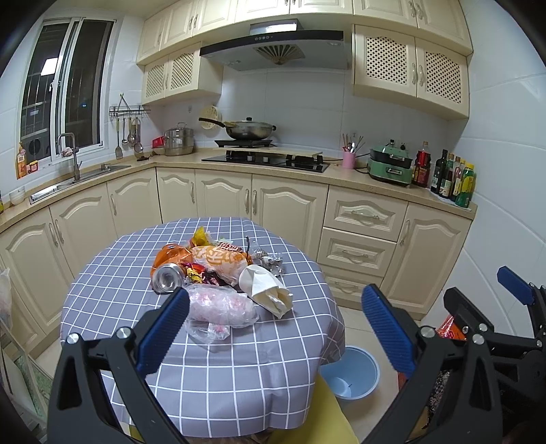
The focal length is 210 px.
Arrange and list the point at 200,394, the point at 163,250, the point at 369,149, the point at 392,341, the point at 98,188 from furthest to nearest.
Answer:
the point at 369,149, the point at 98,188, the point at 163,250, the point at 200,394, the point at 392,341

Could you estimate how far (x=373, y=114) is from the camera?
1186 mm

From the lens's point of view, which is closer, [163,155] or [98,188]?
[98,188]

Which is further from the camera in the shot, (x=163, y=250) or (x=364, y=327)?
(x=364, y=327)

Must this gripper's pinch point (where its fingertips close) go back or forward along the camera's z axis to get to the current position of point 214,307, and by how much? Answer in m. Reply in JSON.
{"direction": "forward", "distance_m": 0.142}

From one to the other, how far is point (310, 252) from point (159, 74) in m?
1.942

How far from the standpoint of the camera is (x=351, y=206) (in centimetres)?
96.5

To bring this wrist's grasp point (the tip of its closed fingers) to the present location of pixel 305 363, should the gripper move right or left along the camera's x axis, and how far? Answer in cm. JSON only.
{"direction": "right", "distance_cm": 4.2}

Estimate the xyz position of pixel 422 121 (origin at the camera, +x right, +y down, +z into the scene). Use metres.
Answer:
(1.030, -0.747, 1.057)

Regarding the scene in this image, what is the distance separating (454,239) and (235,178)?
1.249 m

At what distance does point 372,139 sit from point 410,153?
29.6 centimetres

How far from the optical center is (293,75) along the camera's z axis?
1261mm

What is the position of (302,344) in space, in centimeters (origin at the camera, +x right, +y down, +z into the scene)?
(4.0, 16.6, 26.6)

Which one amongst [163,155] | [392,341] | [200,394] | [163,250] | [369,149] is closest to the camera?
[392,341]

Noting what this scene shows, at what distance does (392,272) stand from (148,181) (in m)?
1.681

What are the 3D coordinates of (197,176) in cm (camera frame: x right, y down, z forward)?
(-48.4, -32.3, 121.8)

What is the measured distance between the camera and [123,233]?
1.155 metres

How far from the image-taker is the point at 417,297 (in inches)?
39.69

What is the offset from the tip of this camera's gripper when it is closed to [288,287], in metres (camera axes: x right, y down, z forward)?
(0.026, 0.075, 0.252)

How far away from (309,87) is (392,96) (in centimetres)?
60.8

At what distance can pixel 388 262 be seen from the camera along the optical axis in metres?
0.999

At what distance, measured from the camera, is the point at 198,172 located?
120.2 cm

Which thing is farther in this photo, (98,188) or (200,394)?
(98,188)

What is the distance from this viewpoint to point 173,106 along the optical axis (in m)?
1.694

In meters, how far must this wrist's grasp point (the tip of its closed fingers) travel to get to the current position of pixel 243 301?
0.189

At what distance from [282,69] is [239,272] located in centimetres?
157.9

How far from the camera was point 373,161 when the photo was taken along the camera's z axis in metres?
0.999
